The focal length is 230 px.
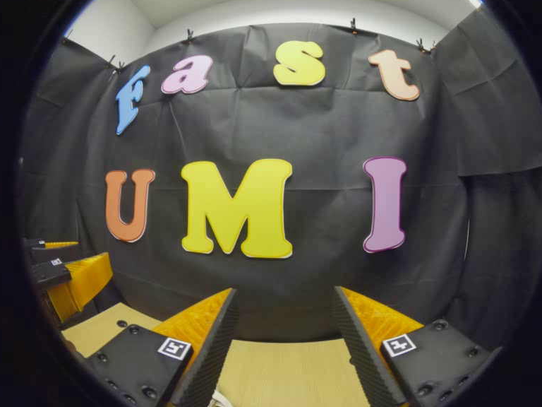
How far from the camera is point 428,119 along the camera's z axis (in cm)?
64.0

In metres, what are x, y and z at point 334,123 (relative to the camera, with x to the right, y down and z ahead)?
(0.194, -0.285, 0.665)

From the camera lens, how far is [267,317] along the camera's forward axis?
668 millimetres

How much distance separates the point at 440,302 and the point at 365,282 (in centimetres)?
36.9

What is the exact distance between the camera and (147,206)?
2.423ft

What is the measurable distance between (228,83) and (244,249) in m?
0.641

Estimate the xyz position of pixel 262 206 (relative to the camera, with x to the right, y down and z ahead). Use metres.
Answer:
(-0.023, 0.009, 0.667)

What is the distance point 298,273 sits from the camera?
64.7cm

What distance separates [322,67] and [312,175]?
1.506 feet

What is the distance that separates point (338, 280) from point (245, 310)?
315 mm

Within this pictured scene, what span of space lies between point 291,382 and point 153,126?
1055 mm

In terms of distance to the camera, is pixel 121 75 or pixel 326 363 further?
pixel 121 75

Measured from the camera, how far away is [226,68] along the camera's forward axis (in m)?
0.720

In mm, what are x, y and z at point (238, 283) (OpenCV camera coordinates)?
(-102, 276, 668)

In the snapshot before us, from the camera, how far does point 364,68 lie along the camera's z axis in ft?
2.212

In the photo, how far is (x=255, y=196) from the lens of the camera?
671 mm

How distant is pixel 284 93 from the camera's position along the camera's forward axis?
0.678 meters

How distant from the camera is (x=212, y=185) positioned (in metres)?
0.692

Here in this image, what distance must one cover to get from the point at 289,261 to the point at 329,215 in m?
0.189
